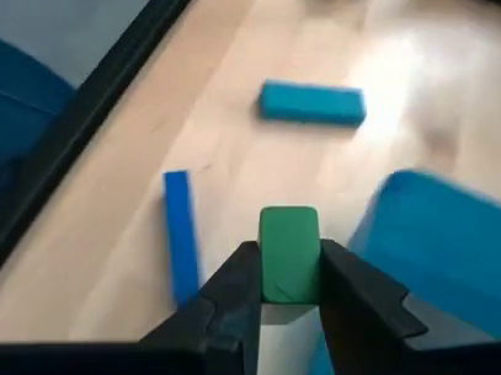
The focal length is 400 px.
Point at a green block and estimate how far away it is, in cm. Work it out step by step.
Location: (288, 223)
Endpoints: (289, 207), (289, 303)
Size in the image = 303 - 207 = 96 px
Actual size ≈ 2.4 cm
Distance = focal length × actual size / size in the image = 400 × 2.4 / 96 = 10.0 cm
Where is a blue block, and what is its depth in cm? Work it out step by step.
Location: (291, 101)
Endpoints: (260, 98), (363, 107)
Size in the image = √((363 - 260)² + (107 - 98)²) = 103 px
Actual size ≈ 7.2 cm
Distance = focal length × actual size / size in the image = 400 × 7.2 / 103 = 28.0 cm
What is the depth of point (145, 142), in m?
0.254
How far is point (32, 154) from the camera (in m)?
0.232
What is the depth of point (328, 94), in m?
0.278
